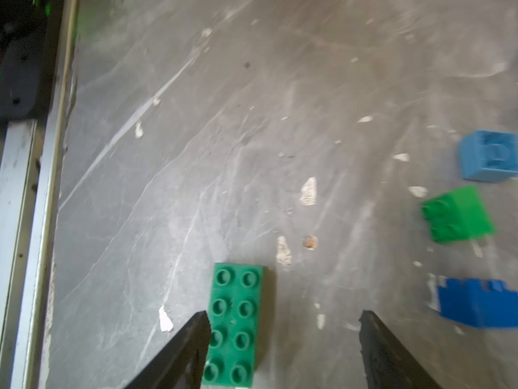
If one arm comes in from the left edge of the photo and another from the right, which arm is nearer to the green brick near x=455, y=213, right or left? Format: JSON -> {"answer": "right"}
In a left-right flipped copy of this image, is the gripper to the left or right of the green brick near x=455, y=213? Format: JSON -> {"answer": "right"}
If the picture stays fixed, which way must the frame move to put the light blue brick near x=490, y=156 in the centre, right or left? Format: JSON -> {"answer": "right"}
